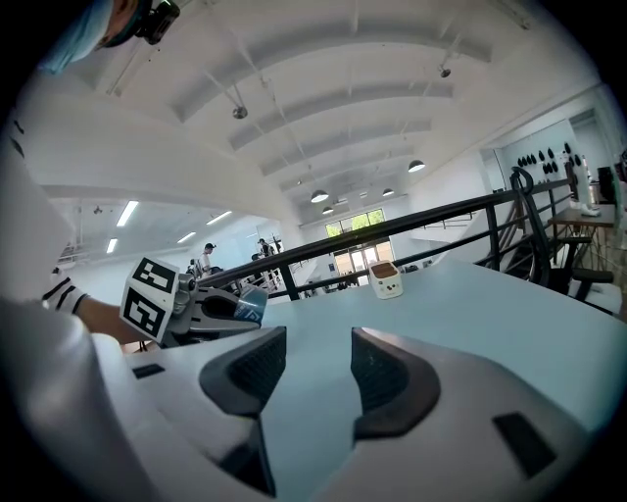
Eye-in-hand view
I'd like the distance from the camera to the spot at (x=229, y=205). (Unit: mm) That's 2951 mm.
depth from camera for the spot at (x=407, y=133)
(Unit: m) Estimated at 3.450 m.
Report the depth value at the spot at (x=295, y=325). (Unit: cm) 51.9 cm from the camera.
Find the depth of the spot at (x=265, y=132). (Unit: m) Approximately 2.690 m.
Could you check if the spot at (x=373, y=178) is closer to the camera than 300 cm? no
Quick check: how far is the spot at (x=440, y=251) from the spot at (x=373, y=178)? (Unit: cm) I'd say 594.7 cm.
